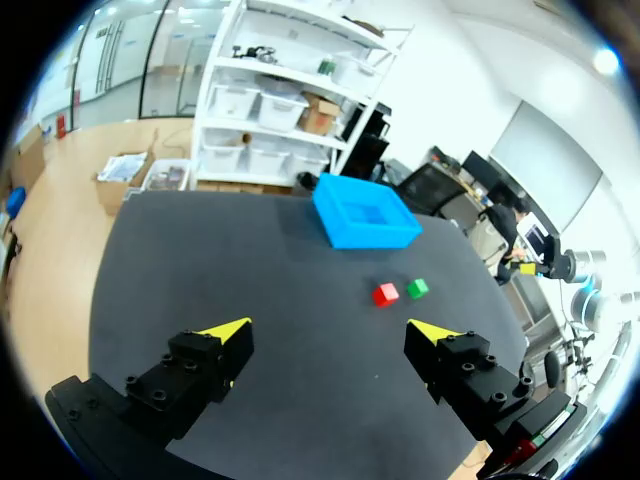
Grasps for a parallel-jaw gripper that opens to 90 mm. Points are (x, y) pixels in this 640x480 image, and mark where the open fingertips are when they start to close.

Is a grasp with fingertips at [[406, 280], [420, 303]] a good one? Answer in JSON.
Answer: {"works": true}

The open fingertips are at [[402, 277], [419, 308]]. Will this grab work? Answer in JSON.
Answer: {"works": true}

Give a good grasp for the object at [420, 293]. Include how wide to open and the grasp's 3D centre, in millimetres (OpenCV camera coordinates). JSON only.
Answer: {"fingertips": [[409, 281], [419, 303]], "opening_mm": 54, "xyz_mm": [182, 102, 419]}

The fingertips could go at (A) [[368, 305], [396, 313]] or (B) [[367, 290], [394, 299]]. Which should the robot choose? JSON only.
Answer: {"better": "B", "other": "slips"}

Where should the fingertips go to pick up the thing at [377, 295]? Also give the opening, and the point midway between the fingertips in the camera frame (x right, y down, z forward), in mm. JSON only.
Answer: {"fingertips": [[377, 286], [388, 310]], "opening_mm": 53, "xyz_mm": [98, 97, 368]}

